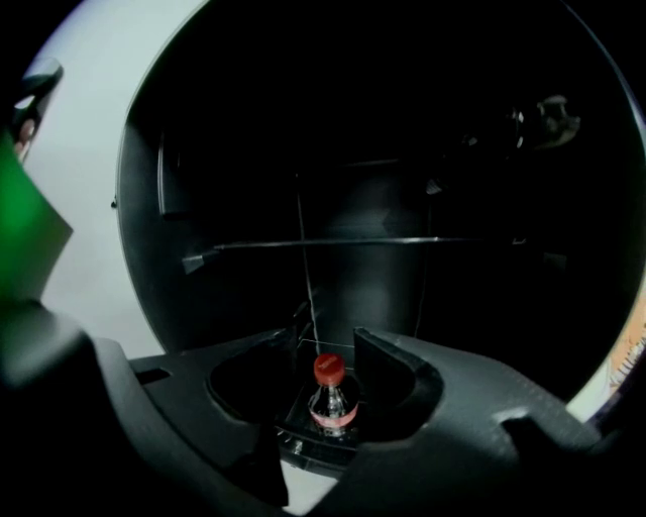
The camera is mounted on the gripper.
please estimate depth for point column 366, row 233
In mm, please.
269 mm

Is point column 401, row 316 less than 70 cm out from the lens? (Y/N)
Y

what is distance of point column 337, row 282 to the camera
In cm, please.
31.8 cm

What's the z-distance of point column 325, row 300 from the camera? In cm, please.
34.0 cm

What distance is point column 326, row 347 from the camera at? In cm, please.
37.6 cm

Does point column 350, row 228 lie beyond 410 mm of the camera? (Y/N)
N

